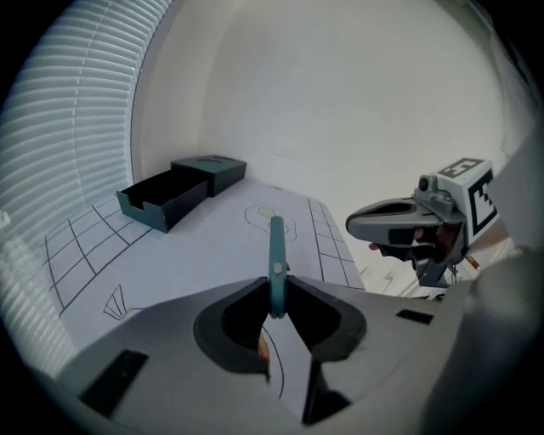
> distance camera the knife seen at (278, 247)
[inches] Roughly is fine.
5 inches
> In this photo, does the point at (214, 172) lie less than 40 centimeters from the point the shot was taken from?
yes
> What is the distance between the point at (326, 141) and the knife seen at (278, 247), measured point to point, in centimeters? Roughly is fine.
46 centimeters
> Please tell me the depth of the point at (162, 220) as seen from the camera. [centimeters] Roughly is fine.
16 centimeters
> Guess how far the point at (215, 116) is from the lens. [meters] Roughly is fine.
0.40 meters
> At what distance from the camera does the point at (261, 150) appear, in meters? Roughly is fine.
0.45 meters
